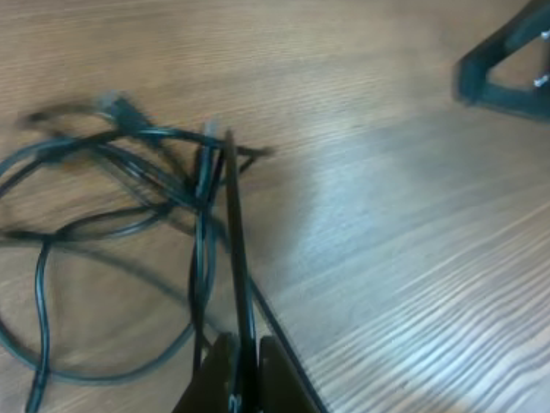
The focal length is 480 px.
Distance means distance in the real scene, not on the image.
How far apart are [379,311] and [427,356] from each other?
0.197 feet

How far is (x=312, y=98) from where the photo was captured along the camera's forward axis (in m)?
0.323

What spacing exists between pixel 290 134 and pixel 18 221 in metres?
0.170

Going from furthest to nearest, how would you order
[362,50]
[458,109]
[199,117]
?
[458,109] → [362,50] → [199,117]

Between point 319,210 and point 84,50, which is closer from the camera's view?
point 84,50

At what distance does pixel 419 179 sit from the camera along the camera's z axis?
37.5cm

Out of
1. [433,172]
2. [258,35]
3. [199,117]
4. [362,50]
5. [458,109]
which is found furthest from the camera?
[458,109]

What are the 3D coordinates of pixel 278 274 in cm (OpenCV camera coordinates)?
(0.2, 4.2, 29.7)

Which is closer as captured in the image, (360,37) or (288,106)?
(288,106)

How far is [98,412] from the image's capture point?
0.233m

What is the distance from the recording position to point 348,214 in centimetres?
33.2

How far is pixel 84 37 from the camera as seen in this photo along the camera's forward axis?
0.795 ft

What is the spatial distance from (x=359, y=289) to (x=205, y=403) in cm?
27.6

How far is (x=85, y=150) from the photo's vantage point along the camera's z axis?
23.9 centimetres

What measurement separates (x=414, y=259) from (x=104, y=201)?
0.233 metres

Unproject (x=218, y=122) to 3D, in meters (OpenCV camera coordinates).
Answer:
(-0.034, -0.050, 0.282)

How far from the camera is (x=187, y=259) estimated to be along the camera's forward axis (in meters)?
0.265

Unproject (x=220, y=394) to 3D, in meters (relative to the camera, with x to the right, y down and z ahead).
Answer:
(-0.008, 0.027, 0.068)

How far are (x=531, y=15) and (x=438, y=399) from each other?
0.939 feet

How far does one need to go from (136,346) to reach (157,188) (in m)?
0.084

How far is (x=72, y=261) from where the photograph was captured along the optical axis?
9.10 inches

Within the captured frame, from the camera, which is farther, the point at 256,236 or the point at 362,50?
the point at 362,50

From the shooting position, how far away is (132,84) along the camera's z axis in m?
0.254
